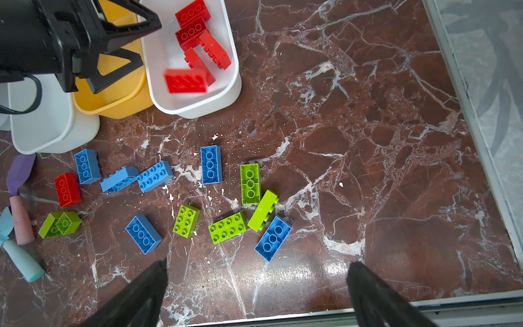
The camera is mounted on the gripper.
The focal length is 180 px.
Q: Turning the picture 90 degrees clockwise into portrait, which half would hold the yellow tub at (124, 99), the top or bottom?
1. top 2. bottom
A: 1.
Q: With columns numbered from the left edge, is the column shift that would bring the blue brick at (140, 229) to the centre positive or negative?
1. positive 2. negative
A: 1.
